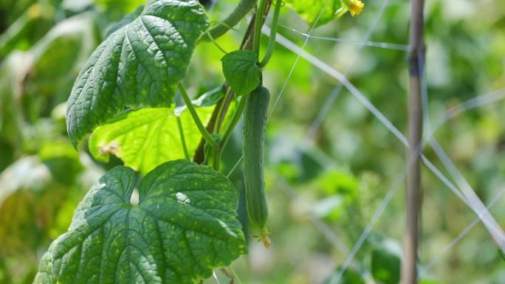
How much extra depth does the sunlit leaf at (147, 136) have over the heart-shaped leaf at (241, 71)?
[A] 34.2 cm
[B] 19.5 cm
B
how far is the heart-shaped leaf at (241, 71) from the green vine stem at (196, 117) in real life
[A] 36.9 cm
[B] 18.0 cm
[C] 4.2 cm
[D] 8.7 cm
D
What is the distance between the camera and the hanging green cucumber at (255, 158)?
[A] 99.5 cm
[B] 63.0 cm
A
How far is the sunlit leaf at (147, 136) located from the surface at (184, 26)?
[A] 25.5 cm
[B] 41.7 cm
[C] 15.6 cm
A
